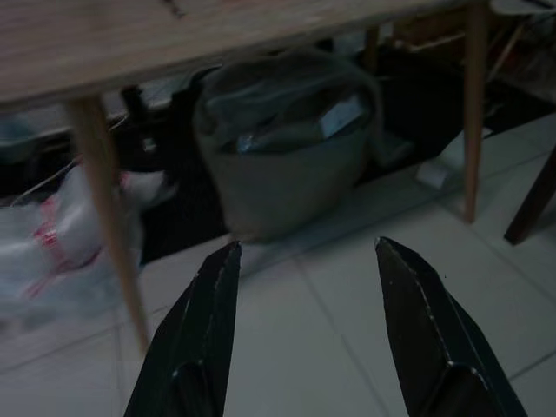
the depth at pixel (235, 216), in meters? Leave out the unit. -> 1.006
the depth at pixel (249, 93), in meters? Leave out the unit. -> 0.919
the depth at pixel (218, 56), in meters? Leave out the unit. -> 0.472
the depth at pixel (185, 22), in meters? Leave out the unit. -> 0.556
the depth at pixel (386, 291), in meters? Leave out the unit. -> 0.101
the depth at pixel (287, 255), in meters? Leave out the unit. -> 1.036
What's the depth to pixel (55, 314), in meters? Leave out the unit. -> 0.912
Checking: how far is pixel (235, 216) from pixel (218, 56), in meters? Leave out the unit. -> 0.582
